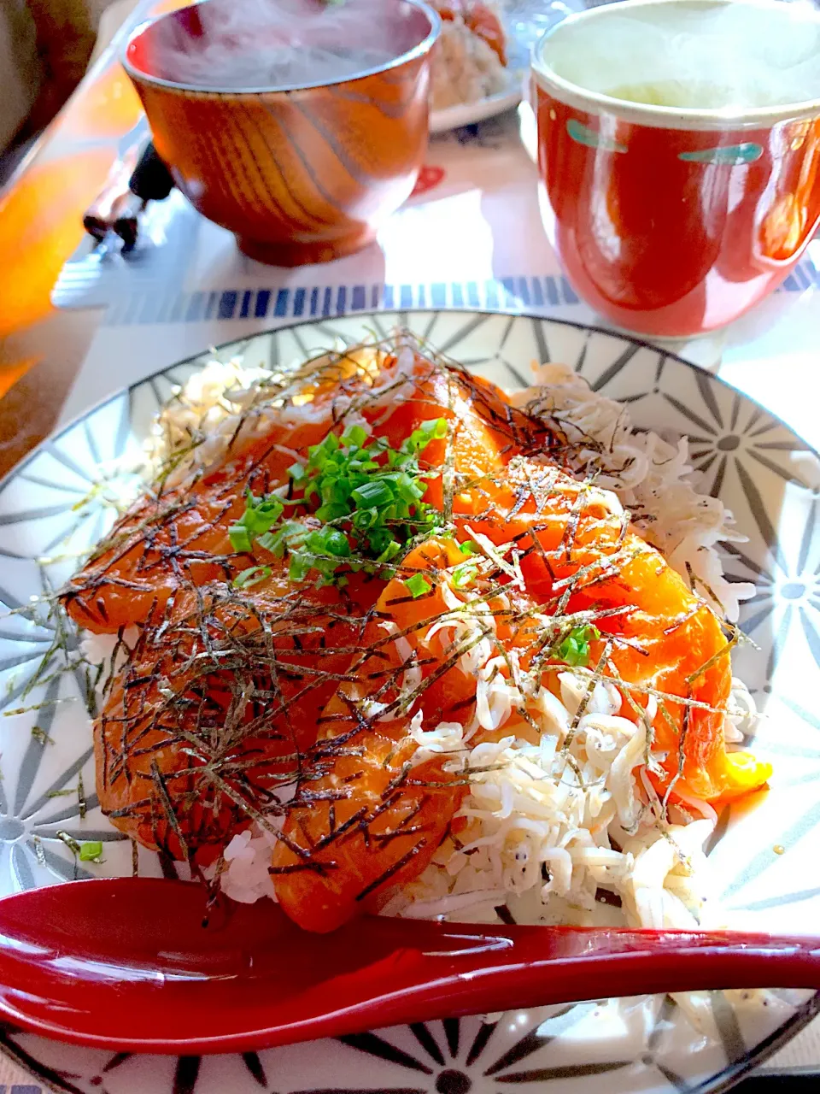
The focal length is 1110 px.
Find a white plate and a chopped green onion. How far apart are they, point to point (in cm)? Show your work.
White plate: at (479, 106), depth: about 43.5 cm
Chopped green onion: at (344, 506), depth: about 25.5 cm
Gap across the image: about 16.9 cm
Depth gap = 43.5 - 25.5 = 18.0 cm
Total distance = sqrt(gap across the image^2 + depth gap^2) = sqrt(16.9^2 + 18.0^2) = 24.7 cm
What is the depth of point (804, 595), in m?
0.25
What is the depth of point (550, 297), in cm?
37.3
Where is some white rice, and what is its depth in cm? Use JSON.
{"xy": [567, 773], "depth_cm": 23.3}
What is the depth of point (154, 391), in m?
0.32
